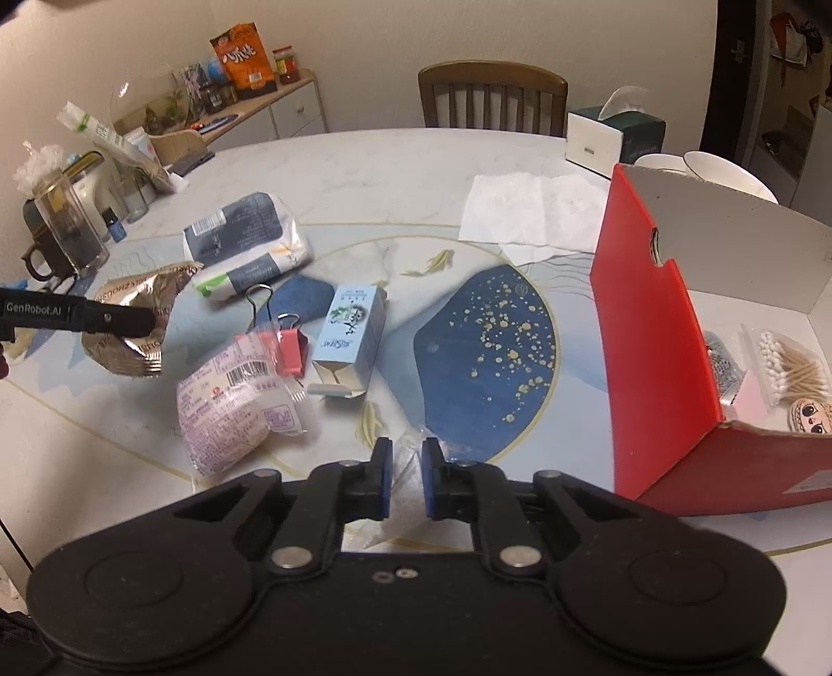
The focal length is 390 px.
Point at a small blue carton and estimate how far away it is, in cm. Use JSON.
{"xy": [353, 325], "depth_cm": 25.2}
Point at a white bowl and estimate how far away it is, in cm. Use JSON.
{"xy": [703, 165], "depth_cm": 28.2}
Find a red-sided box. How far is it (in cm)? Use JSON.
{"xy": [683, 243], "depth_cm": 24.8}
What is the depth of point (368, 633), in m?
0.04
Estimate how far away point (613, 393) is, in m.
0.22
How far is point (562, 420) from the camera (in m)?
0.23
